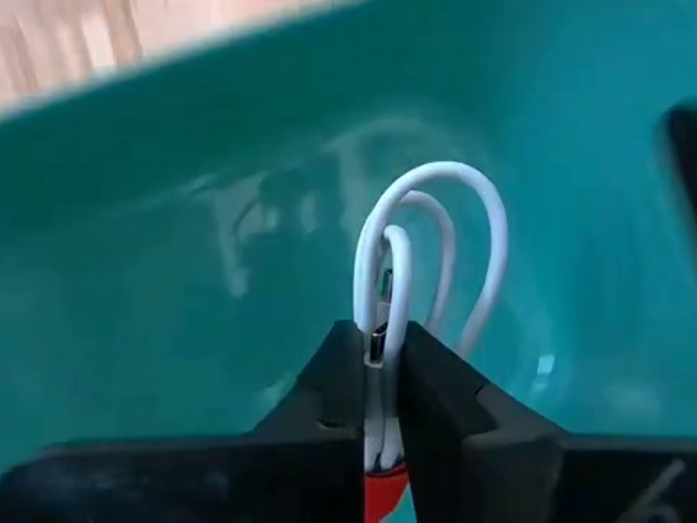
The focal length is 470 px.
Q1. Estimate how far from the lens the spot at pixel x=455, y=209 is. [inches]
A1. Depth: 8in.

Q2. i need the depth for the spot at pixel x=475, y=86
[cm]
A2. Its depth is about 20cm.

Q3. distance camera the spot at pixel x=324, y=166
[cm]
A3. Roughly 20cm.

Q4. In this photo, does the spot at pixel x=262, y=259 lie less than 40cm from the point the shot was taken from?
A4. yes

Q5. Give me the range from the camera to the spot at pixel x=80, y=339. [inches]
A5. It's 7in away.

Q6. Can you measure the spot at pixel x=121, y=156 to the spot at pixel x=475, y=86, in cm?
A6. 15cm or so.

